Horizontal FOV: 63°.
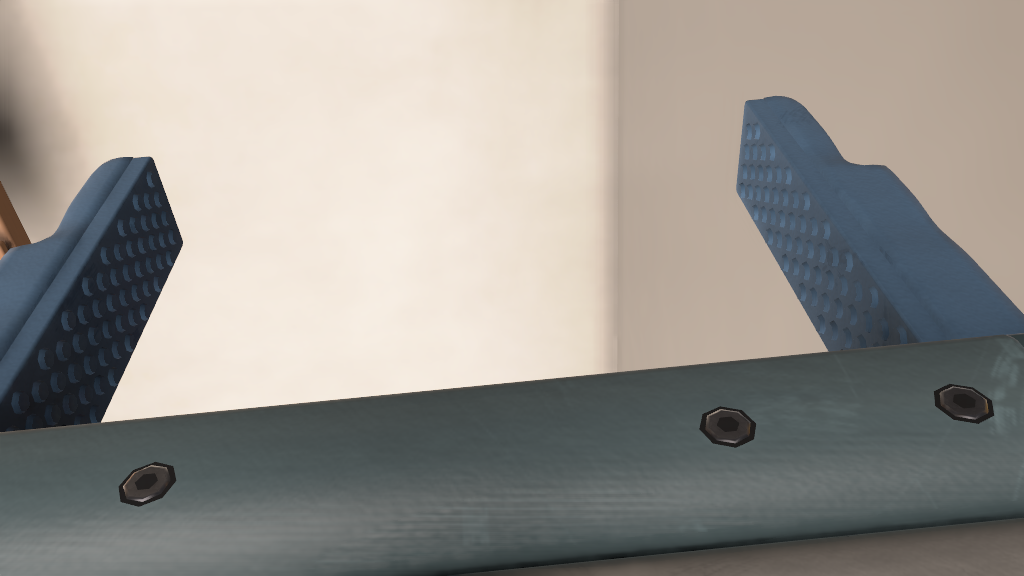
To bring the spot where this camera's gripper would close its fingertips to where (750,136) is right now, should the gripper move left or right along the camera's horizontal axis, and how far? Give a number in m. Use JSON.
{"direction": "right", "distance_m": 0.055}

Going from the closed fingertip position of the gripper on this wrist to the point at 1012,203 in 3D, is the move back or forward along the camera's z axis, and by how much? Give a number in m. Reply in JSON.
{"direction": "forward", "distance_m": 0.102}

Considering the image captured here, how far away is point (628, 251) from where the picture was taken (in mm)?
1061

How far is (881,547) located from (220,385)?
4.272ft

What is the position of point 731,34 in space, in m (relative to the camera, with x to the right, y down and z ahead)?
(0.143, -0.165, 0.541)

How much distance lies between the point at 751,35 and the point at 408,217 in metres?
0.68

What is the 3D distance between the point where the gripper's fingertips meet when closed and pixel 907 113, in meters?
0.24

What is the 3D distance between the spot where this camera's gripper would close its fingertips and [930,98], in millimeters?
225

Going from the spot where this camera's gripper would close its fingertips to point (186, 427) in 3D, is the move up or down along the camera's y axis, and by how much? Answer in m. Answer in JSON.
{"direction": "down", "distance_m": 0.035}

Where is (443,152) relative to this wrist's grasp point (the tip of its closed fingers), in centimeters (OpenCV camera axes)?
(-7.6, -15.1, 90.0)

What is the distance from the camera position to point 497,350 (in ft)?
4.14

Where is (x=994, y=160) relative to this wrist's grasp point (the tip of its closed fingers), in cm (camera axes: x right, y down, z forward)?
(16.8, -1.9, 11.0)

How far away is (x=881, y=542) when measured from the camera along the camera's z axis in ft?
0.20

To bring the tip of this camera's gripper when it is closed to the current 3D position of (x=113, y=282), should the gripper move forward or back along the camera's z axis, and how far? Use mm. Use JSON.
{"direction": "back", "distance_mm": 28}

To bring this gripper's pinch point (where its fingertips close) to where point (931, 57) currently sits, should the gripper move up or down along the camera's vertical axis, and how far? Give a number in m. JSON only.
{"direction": "up", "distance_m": 0.062}

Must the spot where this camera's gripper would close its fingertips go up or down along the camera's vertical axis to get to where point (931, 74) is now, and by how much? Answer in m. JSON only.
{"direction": "up", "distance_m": 0.056}

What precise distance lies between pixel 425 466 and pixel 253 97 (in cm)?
101.0

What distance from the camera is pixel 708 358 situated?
0.69 m

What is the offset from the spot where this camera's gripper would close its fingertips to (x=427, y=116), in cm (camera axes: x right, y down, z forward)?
(-9.4, -19.0, 87.0)

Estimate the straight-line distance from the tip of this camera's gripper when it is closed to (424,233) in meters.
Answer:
0.98
